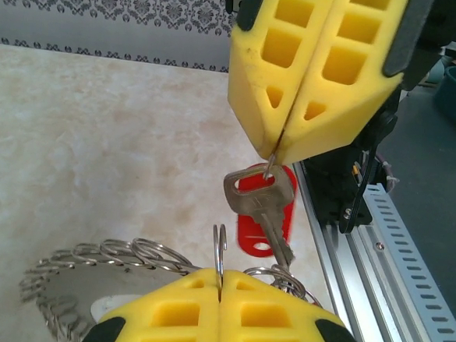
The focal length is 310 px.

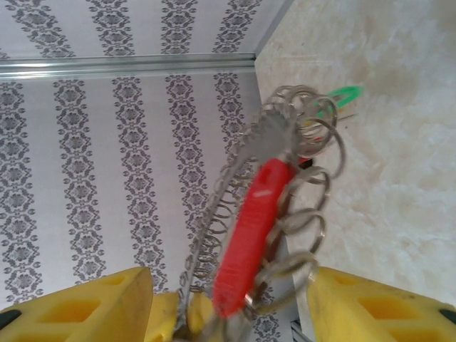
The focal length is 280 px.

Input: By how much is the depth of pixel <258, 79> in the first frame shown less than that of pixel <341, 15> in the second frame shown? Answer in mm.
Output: 321 mm
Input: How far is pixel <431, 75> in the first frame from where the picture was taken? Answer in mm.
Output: 680 mm
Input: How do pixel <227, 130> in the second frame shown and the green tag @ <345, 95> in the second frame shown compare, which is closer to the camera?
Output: the green tag @ <345, 95> in the second frame shown
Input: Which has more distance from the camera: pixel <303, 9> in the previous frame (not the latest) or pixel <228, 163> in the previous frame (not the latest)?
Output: pixel <228, 163> in the previous frame (not the latest)
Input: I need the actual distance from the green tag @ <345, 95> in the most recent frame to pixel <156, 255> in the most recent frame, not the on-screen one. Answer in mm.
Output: 548 mm
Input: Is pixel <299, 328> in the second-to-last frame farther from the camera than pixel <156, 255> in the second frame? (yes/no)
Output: no
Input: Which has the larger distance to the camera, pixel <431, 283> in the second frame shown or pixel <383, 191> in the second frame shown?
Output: pixel <383, 191> in the second frame shown
